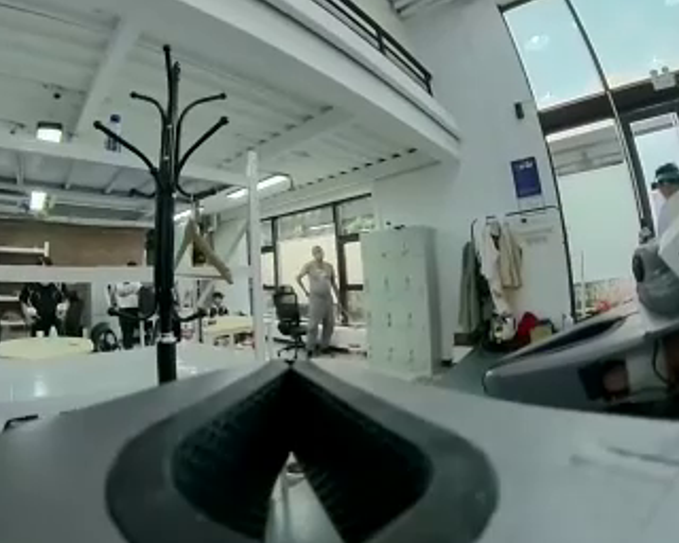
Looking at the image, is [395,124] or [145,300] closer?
[395,124]

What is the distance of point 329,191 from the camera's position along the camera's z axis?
15.226ft

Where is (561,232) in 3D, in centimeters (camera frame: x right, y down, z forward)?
(237.4, -31.8, 317.6)

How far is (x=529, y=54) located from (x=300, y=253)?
4.371 m

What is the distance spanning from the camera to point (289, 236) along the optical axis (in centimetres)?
535.0

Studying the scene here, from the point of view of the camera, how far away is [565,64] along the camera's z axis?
2.967 metres

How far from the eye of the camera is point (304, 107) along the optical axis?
252.6cm

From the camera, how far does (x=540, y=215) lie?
326.4 centimetres

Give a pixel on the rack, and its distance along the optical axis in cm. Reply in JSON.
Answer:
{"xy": [168, 232], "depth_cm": 69.4}

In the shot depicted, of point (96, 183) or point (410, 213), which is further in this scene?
point (410, 213)

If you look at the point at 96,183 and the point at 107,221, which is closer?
the point at 96,183

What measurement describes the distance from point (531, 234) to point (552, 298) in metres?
0.708

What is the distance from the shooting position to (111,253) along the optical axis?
3843 millimetres

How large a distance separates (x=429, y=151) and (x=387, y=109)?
1194mm

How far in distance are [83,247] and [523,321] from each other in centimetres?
544.1

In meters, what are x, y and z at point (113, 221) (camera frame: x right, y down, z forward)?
(-2.956, -0.547, 3.539)

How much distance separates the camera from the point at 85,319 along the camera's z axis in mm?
3729

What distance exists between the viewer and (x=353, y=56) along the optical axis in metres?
1.846
